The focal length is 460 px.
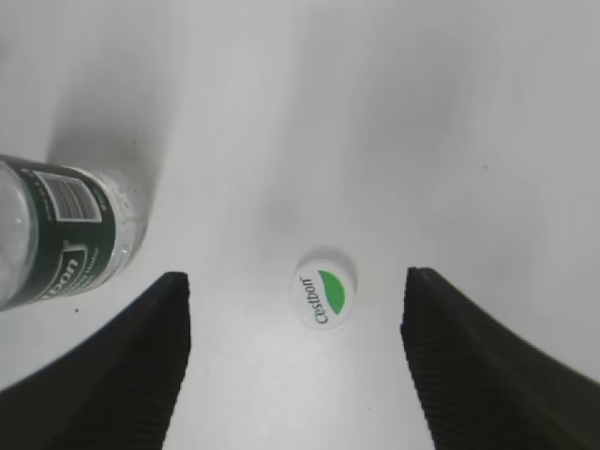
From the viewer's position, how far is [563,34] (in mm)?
212

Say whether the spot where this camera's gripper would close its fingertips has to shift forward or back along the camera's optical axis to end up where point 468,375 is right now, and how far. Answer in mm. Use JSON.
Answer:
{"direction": "back", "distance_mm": 40}

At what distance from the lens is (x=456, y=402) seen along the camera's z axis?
8.8 cm

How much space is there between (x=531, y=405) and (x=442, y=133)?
0.168 metres

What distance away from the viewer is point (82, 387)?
71 millimetres

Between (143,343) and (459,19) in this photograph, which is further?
(459,19)

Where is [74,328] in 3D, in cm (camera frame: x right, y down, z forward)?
(-11.3, 6.0, 23.0)

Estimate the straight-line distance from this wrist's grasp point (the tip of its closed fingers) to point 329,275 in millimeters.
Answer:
100

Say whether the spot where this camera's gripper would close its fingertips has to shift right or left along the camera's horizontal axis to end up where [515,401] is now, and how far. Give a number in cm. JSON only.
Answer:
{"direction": "right", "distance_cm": 3.1}

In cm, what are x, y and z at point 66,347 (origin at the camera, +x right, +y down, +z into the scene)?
(-11.8, 6.9, 23.1)

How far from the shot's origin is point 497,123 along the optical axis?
214 mm

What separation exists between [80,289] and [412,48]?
18.1 centimetres

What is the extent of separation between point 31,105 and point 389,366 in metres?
0.215

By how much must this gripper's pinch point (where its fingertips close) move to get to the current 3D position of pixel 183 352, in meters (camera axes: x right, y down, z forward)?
(-0.028, 0.010, -0.007)

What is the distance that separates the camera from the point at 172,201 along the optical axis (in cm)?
22.5

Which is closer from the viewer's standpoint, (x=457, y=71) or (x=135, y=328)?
(x=135, y=328)

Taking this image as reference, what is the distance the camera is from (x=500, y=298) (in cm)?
21.5

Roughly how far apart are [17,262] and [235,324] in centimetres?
10.5

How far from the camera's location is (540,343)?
214 millimetres

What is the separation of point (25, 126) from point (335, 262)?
0.166m

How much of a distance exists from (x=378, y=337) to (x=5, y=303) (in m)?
0.152

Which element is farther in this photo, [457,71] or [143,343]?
[457,71]

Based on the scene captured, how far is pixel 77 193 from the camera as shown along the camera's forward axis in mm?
190

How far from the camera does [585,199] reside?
0.212 m

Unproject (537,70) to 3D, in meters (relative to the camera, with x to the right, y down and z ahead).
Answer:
(0.108, -0.063, 0.213)
